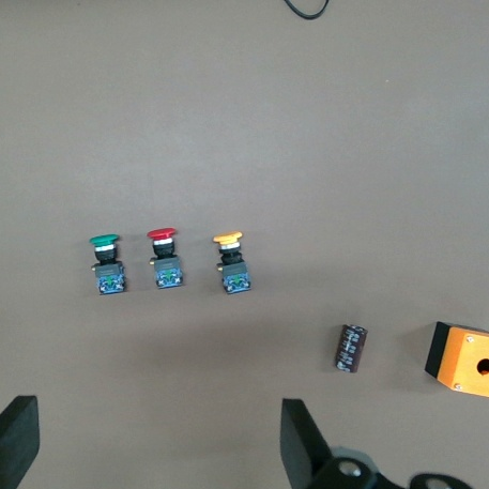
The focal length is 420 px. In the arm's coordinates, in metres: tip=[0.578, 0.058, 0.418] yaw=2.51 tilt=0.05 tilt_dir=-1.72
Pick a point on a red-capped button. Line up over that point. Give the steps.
Red-capped button: pixel (158, 234)
Spot straight below the gripper: (187, 279)
Error right in the picture ≈ -0.036 m
Error up in the picture ≈ 0.063 m
Picture right, in the arm's axes = (cos(yaw), sin(yaw)) = (cos(2.51), sin(2.51)) = (-0.807, 0.590)
Picture up, in the arm's axes = (-sin(yaw), cos(yaw)) = (-0.590, -0.807)
Move = error right × picture right + error up × picture up = -0.036 × (-0.807, 0.590) + 0.063 × (-0.590, -0.807) = (-0.008, -0.072) m
Goal = tip + move = (0.578, 0.058) + (-0.008, -0.072) = (0.570, -0.014) m
Length of the move = √((-0.008)² + (-0.072)²) = 0.072 m
Lined up before moving (within 0.02 m)? 0.072 ≥ 0.02, so no
